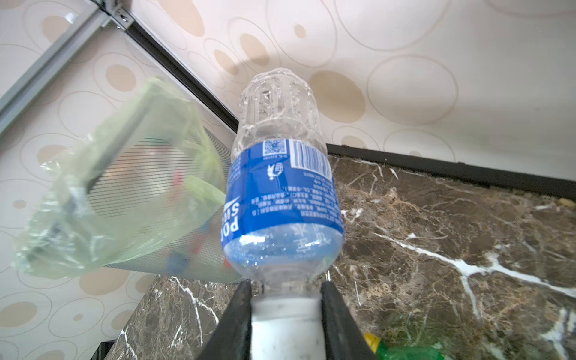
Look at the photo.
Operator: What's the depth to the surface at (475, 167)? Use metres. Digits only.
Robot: 0.271
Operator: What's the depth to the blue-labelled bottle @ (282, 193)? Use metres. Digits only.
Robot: 0.087
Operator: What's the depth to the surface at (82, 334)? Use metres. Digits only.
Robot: 0.557
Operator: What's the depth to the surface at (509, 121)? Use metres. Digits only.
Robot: 0.214
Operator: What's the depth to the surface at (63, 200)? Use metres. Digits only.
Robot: 0.166
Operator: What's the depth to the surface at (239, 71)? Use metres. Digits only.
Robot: 0.429
